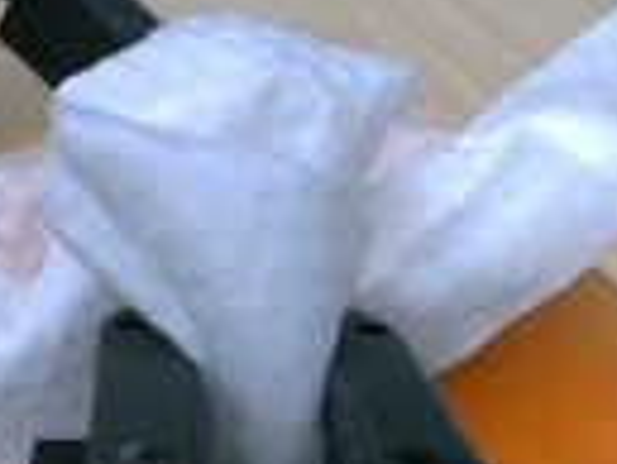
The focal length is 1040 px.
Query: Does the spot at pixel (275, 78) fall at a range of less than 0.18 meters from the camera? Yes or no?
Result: Yes
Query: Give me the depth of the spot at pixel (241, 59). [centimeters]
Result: ~8.4 centimeters
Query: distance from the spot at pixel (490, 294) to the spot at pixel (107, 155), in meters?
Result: ~0.040 meters
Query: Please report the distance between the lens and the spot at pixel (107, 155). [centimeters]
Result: ~7.4 centimeters
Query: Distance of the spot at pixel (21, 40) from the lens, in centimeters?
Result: ~18.1 centimeters
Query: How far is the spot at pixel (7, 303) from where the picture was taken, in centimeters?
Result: ~8.2 centimeters
